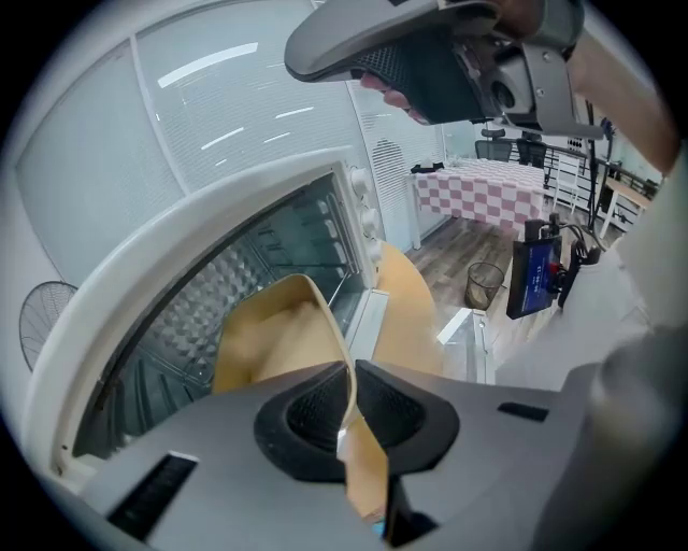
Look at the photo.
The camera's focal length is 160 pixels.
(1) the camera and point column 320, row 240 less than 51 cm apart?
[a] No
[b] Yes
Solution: b
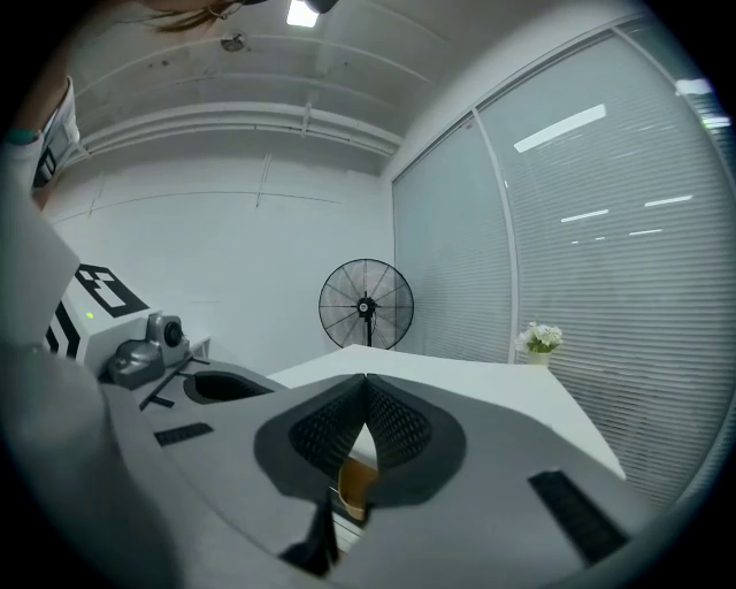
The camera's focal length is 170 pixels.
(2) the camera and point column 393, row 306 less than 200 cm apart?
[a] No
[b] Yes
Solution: b
